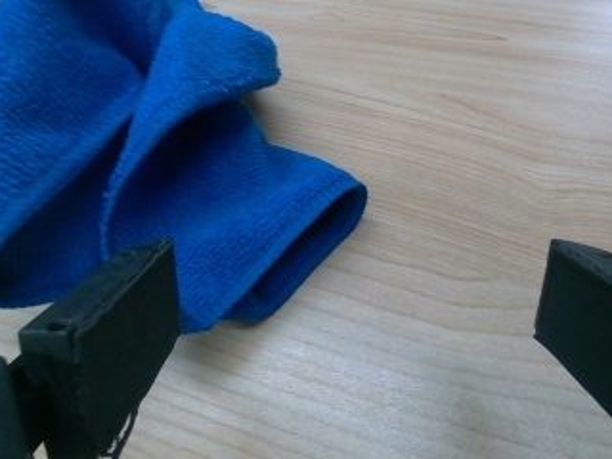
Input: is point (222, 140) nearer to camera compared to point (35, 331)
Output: nope
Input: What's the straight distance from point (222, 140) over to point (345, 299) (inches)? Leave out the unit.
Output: 2.8
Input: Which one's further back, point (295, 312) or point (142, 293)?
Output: point (295, 312)
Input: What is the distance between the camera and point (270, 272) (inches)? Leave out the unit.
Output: 5.8
